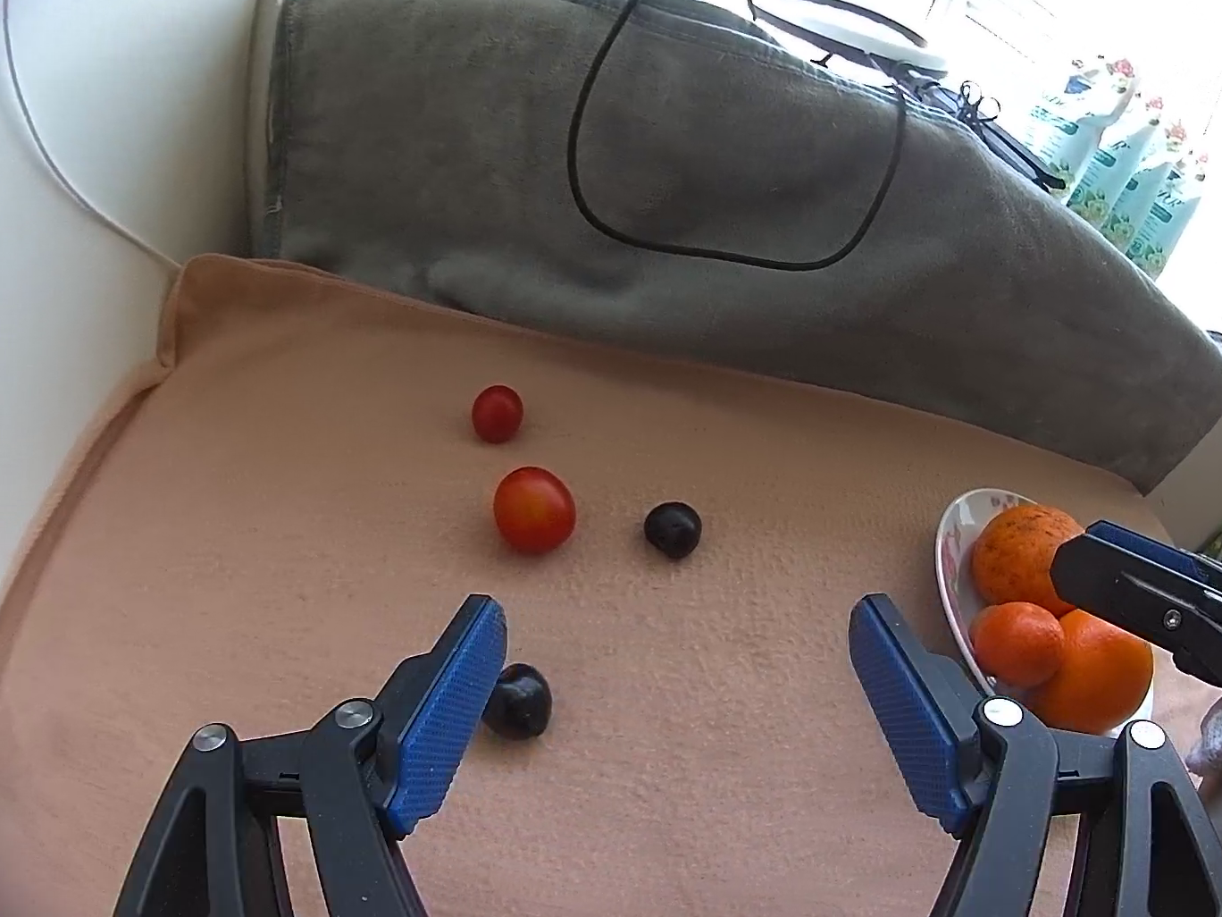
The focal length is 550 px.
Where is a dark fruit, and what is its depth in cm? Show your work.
Location: (673, 531)
Opposite edges: (653, 508), (694, 549)
Size in pixels = √((694 − 653)² + (549 − 508)²) = 58 px
Real size ≈ 2.4 cm
Depth = focal length × real size / size in pixels = 550 × 2.4 / 58 = 22.8 cm
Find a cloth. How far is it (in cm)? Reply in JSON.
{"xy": [690, 828], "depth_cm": 14.9}
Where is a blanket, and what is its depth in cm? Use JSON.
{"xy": [690, 157], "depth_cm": 23.3}
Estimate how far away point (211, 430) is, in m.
0.187
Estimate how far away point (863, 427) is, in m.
0.338
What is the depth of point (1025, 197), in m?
0.253
